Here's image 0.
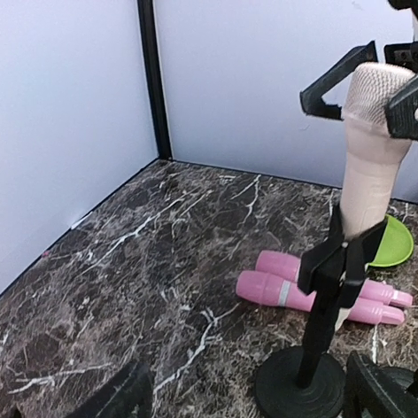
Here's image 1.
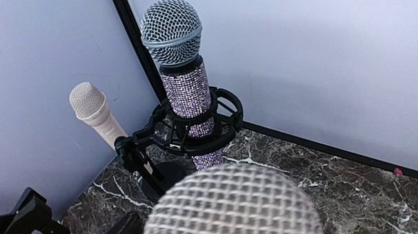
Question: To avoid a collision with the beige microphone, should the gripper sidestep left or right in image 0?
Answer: Left.

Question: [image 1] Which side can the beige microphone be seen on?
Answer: Left.

